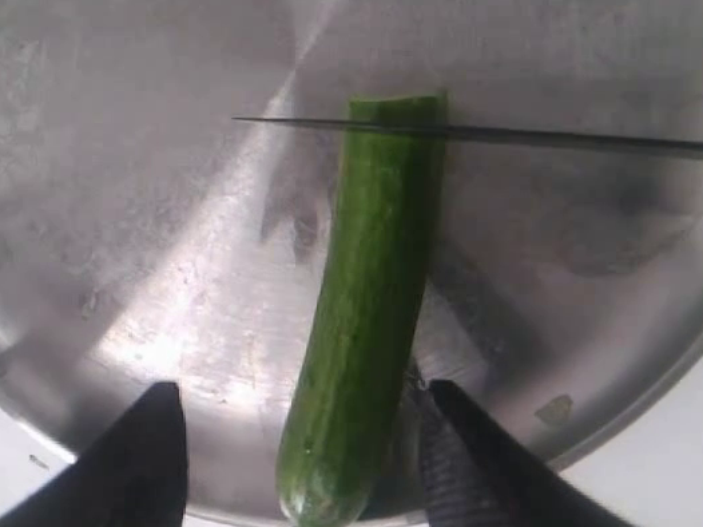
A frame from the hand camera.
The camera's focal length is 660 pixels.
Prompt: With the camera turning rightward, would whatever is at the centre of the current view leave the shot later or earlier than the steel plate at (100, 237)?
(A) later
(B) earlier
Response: (A) later

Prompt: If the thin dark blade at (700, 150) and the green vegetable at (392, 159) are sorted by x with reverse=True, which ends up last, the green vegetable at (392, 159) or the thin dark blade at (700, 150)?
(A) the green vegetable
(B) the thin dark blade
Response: (A) the green vegetable

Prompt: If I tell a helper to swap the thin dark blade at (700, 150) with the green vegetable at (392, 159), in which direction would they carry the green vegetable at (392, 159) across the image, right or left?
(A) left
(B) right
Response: (B) right

